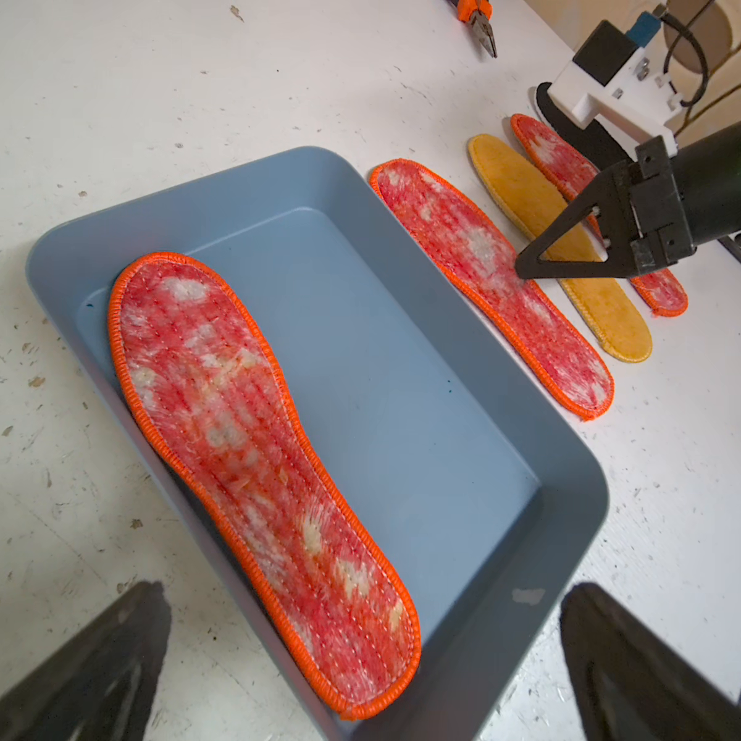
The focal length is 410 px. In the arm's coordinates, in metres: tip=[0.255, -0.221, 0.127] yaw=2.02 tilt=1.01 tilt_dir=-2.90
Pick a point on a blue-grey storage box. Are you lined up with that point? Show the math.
Blue-grey storage box: at (481, 410)
Going straight down, the gripper lands at: (294, 608)
Error right in the picture ≈ 0.111 m
Error up in the picture ≈ 0.104 m
Picture right, in the arm's axes = (cos(yaw), sin(yaw)) = (cos(2.02), sin(2.02)) = (-0.434, 0.901)
Picture up, in the arm's axes = (-sin(yaw), cos(yaw)) = (-0.901, -0.434)
Move = error right · picture right + error up · picture up = 0.111 · (-0.434, 0.901) + 0.104 · (-0.901, -0.434) = (-0.142, 0.055) m
New position = tip + move = (0.255, -0.221) + (-0.142, 0.055) = (0.113, -0.166) m
Distance to move = √((-0.142)² + 0.055²) = 0.152 m
Lined up (within 0.02 m)? 0.152 ≥ 0.02, so no
